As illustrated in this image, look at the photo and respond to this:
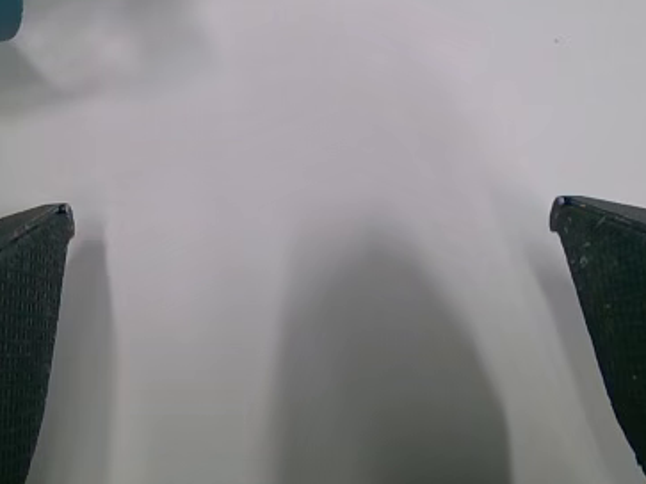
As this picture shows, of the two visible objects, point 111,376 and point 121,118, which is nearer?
point 111,376

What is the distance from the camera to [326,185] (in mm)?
135

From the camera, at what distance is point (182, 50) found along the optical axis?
15.4 cm

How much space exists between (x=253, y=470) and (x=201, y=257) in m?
0.037

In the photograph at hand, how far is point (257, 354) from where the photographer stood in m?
0.106

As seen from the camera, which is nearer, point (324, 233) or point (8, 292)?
point (8, 292)

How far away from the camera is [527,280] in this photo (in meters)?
0.129

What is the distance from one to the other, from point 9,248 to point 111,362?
30mm

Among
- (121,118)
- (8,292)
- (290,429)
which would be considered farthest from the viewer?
(121,118)

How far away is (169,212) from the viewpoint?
121 millimetres

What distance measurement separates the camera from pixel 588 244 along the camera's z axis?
0.097m

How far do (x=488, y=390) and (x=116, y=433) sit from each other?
5.5 cm

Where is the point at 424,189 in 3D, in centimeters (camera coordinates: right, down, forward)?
(2.0, -1.0, 14.1)

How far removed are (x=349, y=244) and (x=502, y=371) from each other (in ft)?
0.105

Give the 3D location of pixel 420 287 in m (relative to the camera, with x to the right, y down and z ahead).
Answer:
(0.016, 0.007, 0.122)

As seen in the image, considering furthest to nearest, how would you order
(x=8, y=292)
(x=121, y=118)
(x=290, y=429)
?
1. (x=121, y=118)
2. (x=290, y=429)
3. (x=8, y=292)

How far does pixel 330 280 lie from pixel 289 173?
2.7 cm

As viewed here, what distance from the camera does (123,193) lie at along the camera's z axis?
0.399ft

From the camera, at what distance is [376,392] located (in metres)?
0.106

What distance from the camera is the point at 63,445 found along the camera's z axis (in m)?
0.090

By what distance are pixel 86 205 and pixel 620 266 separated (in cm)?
8.2

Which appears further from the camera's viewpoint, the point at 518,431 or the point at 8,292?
the point at 518,431

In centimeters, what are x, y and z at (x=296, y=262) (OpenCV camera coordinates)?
(-0.5, 0.3, 12.0)
